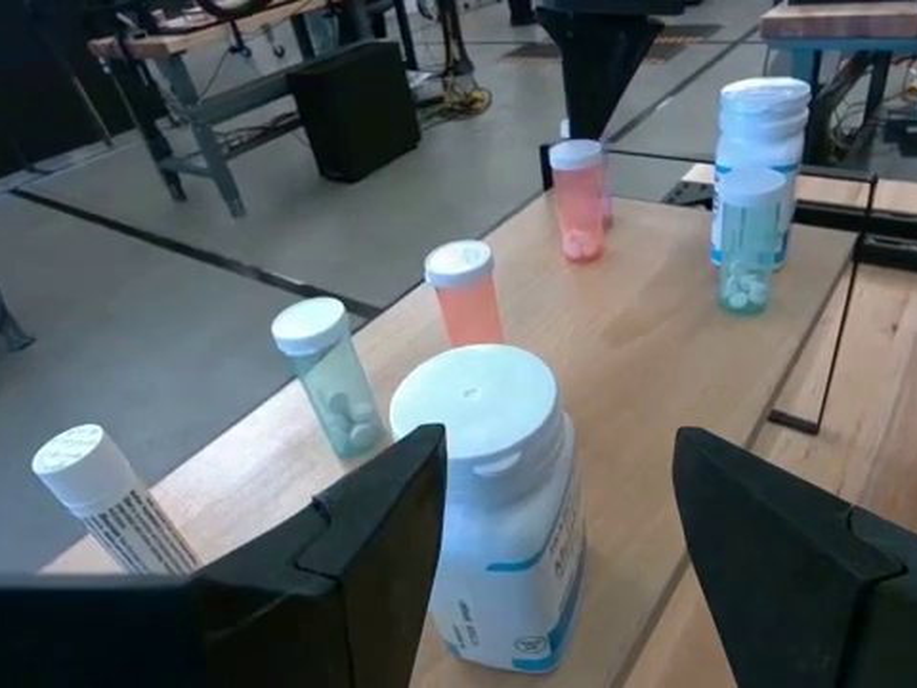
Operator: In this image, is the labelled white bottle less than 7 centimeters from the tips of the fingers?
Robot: no
